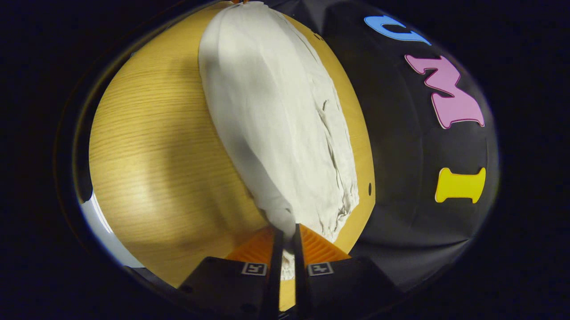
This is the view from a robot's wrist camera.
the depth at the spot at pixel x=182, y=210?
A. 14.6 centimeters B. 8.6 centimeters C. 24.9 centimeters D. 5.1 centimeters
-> B
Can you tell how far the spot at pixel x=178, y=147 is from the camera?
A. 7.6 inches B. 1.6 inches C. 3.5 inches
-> C
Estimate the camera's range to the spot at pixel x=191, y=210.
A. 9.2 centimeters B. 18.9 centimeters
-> A
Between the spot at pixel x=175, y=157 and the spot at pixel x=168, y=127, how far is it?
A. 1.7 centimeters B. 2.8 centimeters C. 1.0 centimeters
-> B
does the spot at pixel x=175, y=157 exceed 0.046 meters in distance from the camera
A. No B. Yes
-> B
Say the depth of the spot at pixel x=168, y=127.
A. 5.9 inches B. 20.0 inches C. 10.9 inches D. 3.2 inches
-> D
